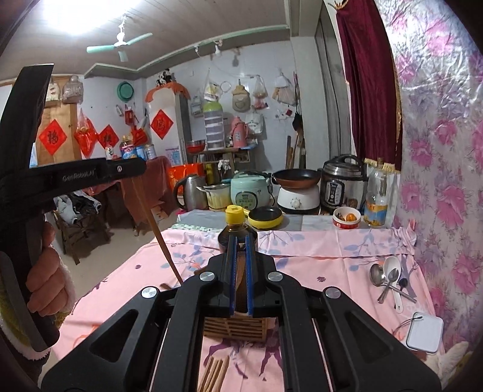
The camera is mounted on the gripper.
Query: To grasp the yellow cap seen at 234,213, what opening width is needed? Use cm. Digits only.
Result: 3.2
